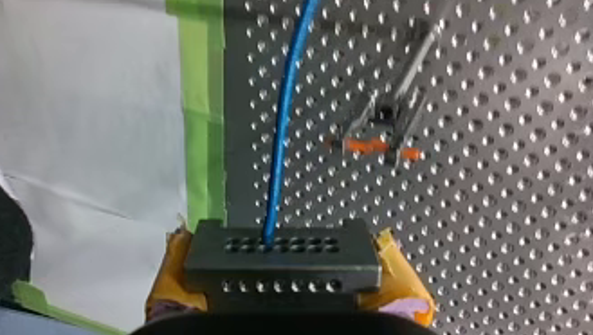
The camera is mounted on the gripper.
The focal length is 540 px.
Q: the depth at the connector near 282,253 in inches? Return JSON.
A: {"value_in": 4.7}
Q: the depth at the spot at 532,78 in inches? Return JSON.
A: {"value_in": 14.1}
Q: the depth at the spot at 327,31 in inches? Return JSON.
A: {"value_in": 15.4}
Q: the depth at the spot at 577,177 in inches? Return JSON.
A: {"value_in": 15.1}
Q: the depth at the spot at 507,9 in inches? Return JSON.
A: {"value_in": 13.5}
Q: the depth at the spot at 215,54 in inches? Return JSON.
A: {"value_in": 17.0}
